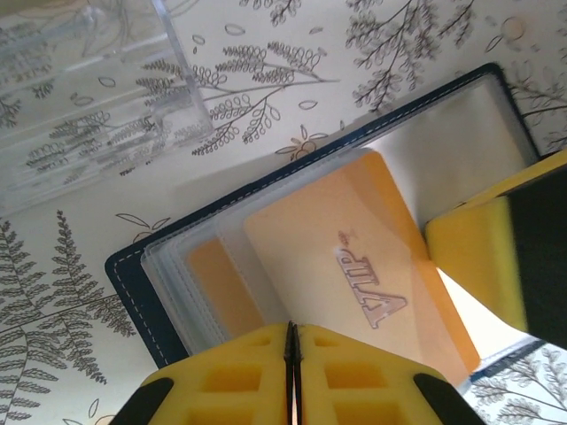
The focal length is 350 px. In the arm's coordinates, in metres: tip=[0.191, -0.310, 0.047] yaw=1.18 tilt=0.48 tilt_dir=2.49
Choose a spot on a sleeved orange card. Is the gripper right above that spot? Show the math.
Sleeved orange card: pixel (339, 245)
Where the gripper would land: (284, 317)
Gap right in the picture ≈ 0.019 m
Gap up in the picture ≈ 0.023 m
Picture right, in the arm's axes = (cos(yaw), sin(yaw)) = (cos(1.18), sin(1.18)) = (0.381, 0.925)
Picture up, in the arm's axes = (-sin(yaw), cos(yaw)) = (-0.925, 0.381)
Move = gap right · picture right + gap up · picture up = 0.019 · (0.381, 0.925) + 0.023 · (-0.925, 0.381) = (-0.014, 0.026) m
Target = tip + move = (0.191, -0.310) + (-0.014, 0.026) = (0.177, -0.284) m
Length of the move = √((-0.014)² + 0.026²) = 0.030 m
Lined up (within 0.02 m)? 0.030 ≥ 0.02, so no
